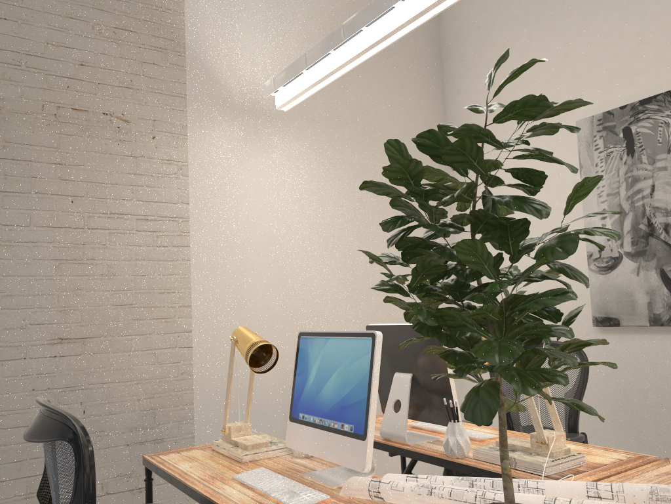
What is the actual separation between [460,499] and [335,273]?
222cm

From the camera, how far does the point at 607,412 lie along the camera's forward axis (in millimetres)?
3233

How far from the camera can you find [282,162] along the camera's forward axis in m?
3.50

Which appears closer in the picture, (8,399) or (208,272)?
(8,399)

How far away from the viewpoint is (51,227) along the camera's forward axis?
2754mm

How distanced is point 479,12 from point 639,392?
2.68m

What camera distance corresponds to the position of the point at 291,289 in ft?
11.3

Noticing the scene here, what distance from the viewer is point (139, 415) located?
289cm

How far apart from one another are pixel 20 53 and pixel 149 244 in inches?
42.1

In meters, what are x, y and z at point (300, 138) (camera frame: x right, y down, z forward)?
(-0.22, -0.76, 3.59)

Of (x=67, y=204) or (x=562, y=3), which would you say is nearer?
(x=67, y=204)

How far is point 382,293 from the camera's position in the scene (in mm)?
3824

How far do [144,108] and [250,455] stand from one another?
1893 millimetres

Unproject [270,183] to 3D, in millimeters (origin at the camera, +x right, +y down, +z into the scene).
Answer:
(-382, -458, 3439)

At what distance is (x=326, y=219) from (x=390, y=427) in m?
1.58

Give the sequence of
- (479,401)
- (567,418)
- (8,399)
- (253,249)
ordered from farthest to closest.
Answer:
1. (253,249)
2. (567,418)
3. (8,399)
4. (479,401)

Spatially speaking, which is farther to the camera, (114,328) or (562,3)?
(562,3)

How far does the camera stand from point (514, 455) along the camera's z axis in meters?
1.96

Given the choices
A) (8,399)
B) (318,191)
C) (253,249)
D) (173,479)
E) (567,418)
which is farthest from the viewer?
(318,191)

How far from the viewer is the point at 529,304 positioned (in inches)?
36.6

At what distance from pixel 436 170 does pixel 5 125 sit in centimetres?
227

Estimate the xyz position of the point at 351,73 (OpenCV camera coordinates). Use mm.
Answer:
(107, -1246, 3861)

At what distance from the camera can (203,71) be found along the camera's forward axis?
3.27 meters
